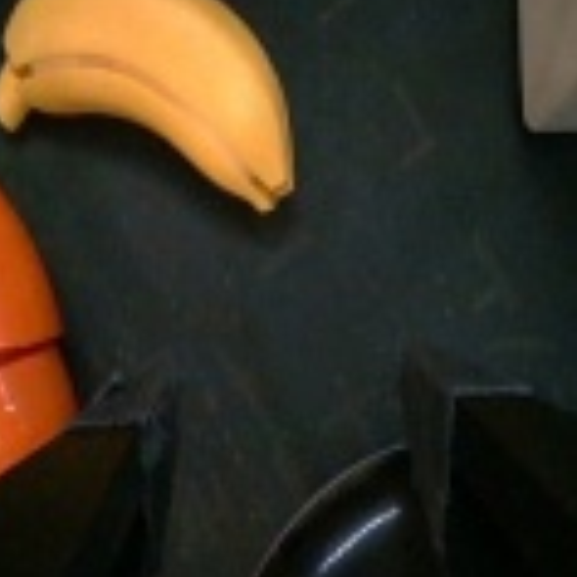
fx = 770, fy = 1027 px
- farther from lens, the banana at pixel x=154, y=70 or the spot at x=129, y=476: The banana at pixel x=154, y=70.
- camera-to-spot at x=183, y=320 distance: 22.6 cm.
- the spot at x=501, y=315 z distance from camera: 22.7 cm.
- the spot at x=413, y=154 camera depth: 23.2 cm.
